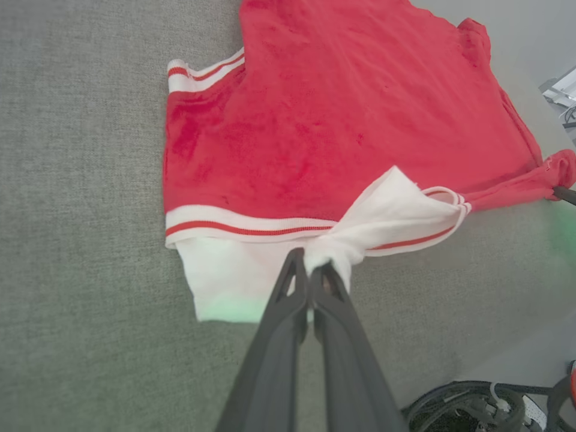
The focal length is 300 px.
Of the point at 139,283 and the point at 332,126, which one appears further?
the point at 332,126

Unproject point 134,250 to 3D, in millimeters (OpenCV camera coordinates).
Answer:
(-72, 16, 145)

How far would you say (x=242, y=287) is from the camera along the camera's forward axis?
14.3 centimetres

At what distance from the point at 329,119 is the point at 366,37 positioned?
11.7cm

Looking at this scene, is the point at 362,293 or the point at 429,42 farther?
the point at 429,42

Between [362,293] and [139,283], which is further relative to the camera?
[362,293]

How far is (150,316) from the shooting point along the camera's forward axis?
14.1 cm

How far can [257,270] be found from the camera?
147 millimetres

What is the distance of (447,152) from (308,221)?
16.8cm

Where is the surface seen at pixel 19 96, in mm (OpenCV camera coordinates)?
(-132, -58, 145)

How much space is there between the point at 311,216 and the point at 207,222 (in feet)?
0.191

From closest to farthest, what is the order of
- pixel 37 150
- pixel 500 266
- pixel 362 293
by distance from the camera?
pixel 37 150
pixel 362 293
pixel 500 266

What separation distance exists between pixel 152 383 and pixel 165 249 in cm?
6.0

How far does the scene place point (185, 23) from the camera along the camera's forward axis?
0.192m

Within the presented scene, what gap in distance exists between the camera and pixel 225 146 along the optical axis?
16.8cm

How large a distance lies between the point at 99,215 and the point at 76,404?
8.1cm

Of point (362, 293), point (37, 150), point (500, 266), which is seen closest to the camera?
point (37, 150)

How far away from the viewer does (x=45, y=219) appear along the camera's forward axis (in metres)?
0.135

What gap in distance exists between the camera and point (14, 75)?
14.7 cm

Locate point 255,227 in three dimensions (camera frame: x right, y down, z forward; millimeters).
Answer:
(-17, 6, 158)

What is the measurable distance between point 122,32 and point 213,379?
202 millimetres

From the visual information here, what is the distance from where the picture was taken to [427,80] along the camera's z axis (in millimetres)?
266

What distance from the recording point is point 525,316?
0.770 ft
